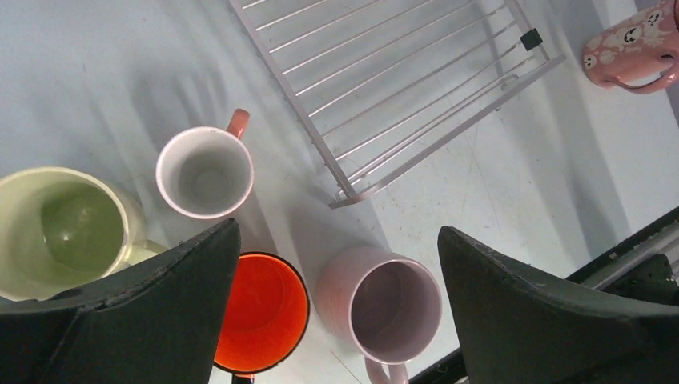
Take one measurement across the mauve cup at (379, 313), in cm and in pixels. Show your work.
Real size ≈ 11.9 cm
Edges: (319, 279), (429, 342)
Apparent size = sqrt((429 - 319)^2 + (342 - 279)^2) = 127 px
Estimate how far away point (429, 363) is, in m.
0.394
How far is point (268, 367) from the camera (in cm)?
25.6
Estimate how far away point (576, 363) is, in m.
0.062
